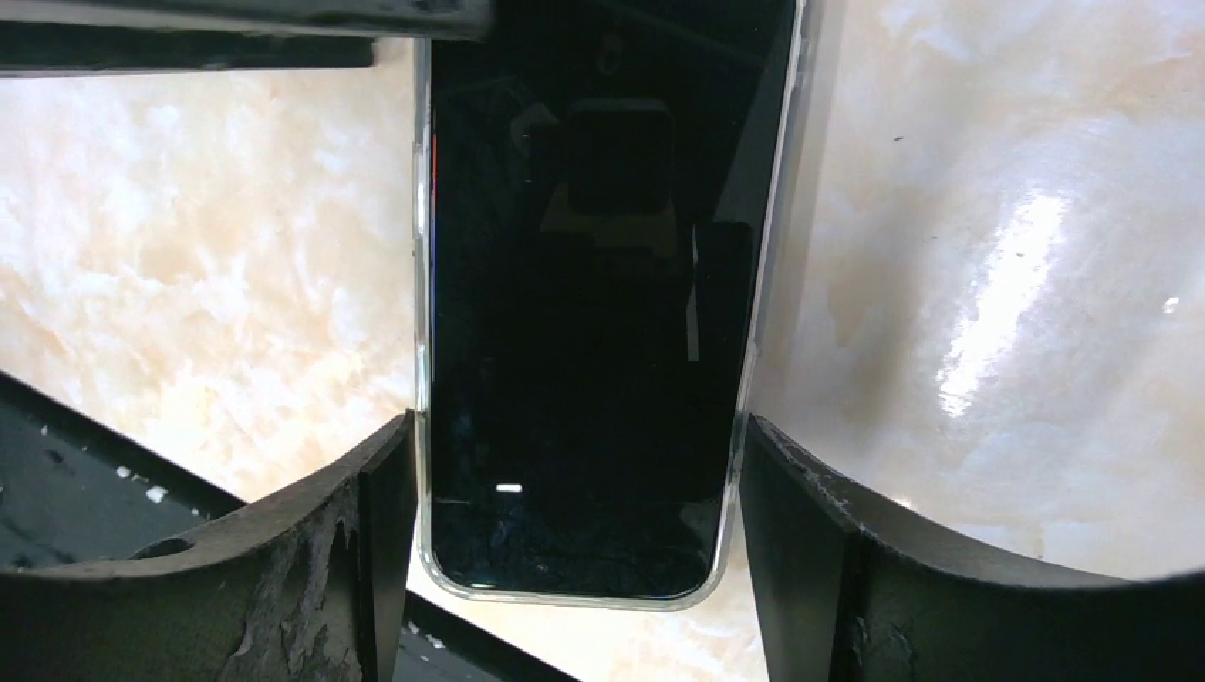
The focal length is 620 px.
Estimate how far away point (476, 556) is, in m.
0.147
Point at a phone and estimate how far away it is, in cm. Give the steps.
Pixel: (600, 117)
Edge pixels: (417, 299), (751, 304)
Span in the image = sqrt((751 - 417)^2 + (304 - 299)^2) = 334 px
Actual span ≈ 7.1 cm
Depth = focal length * actual span / span in the image = 620 * 7.1 / 334 = 13.2 cm
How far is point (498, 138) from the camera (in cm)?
12.2
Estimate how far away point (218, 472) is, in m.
0.227
